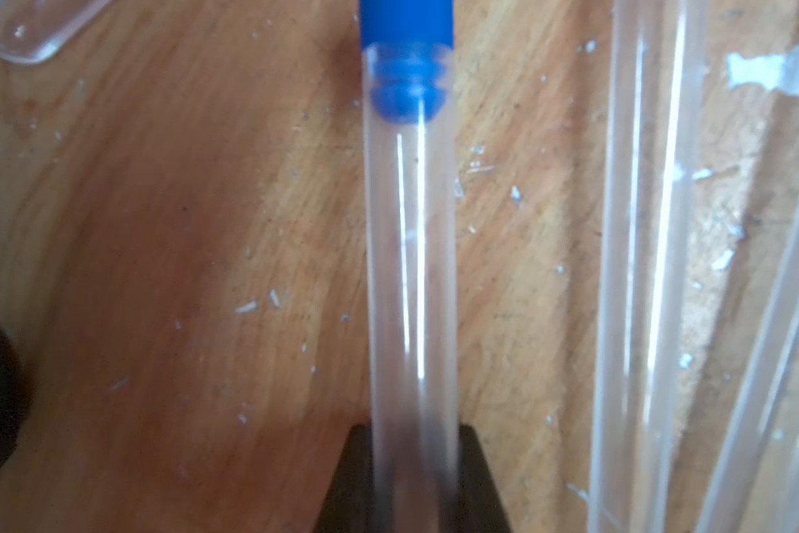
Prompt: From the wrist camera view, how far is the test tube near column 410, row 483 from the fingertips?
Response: About 0.015 meters.

